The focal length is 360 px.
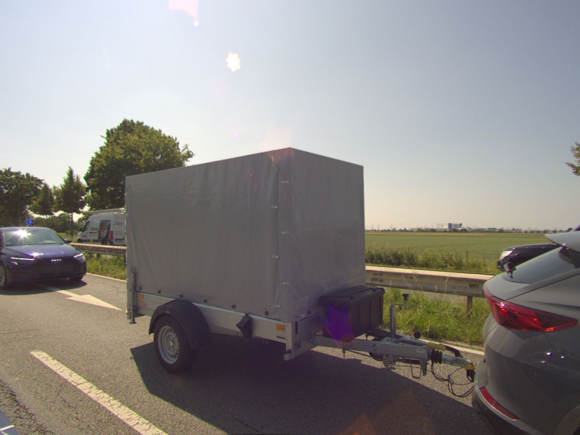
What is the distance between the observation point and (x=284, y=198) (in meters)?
2.90

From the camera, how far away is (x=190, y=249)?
11.8 feet

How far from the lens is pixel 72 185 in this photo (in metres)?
50.7

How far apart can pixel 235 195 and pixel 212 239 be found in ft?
1.64

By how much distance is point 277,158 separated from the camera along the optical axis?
2940mm

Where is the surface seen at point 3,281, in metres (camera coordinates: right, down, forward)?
(-6.63, 1.44, 7.94)

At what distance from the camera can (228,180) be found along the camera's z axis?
327cm

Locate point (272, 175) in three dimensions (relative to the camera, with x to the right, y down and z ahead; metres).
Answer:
(-0.15, -0.33, 2.97)

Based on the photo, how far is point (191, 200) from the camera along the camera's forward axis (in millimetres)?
3619

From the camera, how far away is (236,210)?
3.21 m

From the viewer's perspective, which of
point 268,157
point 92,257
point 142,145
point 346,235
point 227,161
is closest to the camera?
point 268,157

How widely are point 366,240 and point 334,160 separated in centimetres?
96

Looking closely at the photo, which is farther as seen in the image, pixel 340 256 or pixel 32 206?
pixel 32 206

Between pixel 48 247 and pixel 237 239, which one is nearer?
pixel 237 239

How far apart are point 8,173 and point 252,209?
3037 inches

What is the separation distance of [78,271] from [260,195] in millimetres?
7637

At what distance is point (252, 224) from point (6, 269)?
7.70 meters

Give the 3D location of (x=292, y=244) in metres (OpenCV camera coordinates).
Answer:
(0.02, 0.20, 2.84)

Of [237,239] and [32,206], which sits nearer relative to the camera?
[237,239]

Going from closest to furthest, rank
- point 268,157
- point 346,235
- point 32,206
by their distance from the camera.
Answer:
point 268,157 → point 346,235 → point 32,206

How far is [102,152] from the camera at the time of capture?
33611 millimetres

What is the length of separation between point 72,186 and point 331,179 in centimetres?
5738

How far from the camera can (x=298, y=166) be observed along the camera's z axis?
2.94 meters
